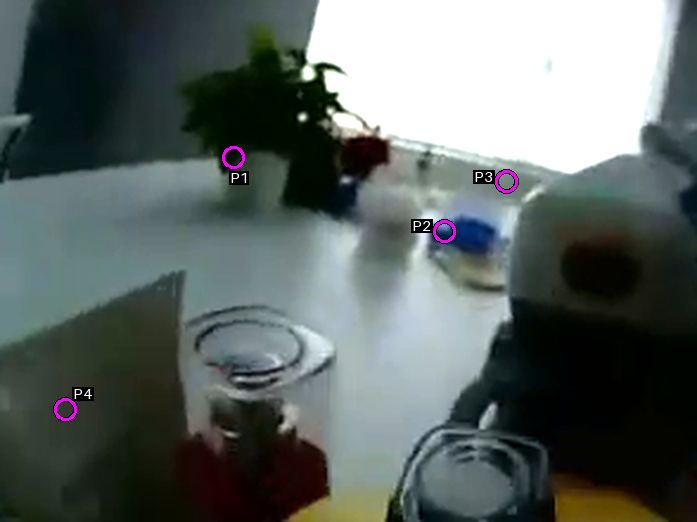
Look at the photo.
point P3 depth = 85.8in.
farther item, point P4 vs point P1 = Point P1.
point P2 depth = 37.2in.
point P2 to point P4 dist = 35.7in.
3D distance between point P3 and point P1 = 61.1in.
